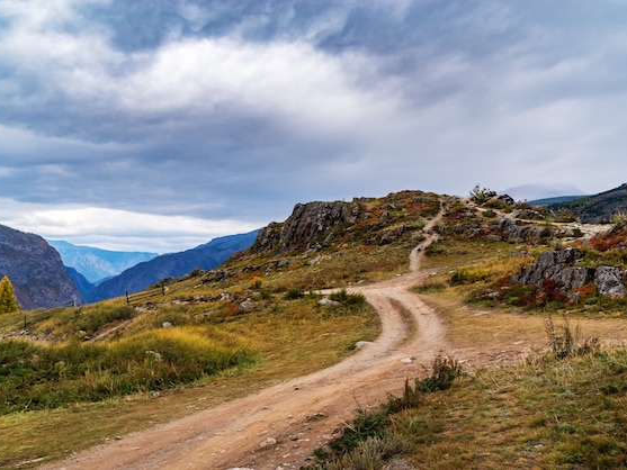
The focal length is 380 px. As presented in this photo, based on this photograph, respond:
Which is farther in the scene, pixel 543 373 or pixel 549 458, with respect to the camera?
pixel 543 373

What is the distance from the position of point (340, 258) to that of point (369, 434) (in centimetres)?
4552

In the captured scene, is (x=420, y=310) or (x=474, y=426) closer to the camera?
(x=474, y=426)

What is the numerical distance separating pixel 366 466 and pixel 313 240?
236 ft

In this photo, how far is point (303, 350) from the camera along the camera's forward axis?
18.5 meters

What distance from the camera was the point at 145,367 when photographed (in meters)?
14.8

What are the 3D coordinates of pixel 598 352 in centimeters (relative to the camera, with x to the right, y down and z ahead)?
(688, 285, 914)

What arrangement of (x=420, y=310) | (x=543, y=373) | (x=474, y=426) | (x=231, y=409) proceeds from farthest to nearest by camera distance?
(x=420, y=310)
(x=231, y=409)
(x=543, y=373)
(x=474, y=426)

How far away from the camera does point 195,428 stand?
9.43 metres

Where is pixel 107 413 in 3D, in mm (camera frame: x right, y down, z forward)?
(-6065, 5269, 11444)

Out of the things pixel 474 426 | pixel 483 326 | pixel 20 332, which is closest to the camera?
pixel 474 426

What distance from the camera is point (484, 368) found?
1069cm

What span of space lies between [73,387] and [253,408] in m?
7.24

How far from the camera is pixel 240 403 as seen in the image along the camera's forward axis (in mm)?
11352

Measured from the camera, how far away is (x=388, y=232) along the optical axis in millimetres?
59936

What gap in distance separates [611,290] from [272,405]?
656 inches

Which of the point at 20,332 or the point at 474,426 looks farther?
the point at 20,332

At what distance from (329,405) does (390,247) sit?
44951 millimetres

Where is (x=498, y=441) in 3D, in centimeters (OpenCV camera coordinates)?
(296, 331, 609)

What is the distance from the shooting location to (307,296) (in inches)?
1252

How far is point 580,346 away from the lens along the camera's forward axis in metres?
10.0

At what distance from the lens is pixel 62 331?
35604mm

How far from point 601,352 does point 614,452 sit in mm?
5039
